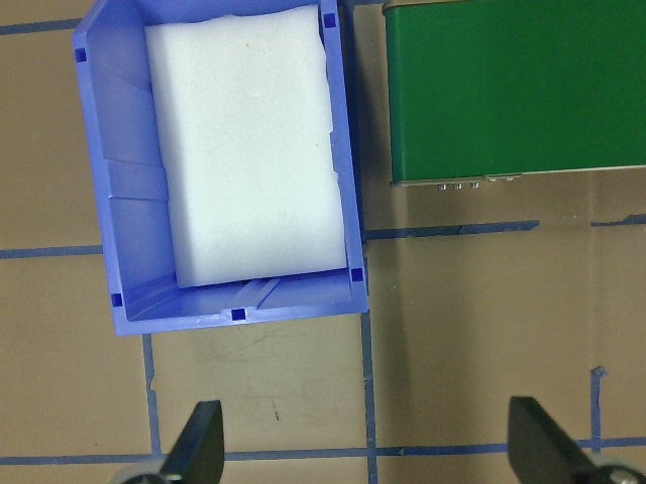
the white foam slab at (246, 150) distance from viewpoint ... 45.9cm.
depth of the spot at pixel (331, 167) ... 45.8cm.
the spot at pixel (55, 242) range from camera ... 51.6cm.
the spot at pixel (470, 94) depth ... 40.6cm.
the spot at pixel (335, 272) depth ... 47.0cm.
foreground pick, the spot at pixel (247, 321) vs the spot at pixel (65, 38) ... The spot at pixel (247, 321).
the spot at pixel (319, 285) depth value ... 42.7cm.
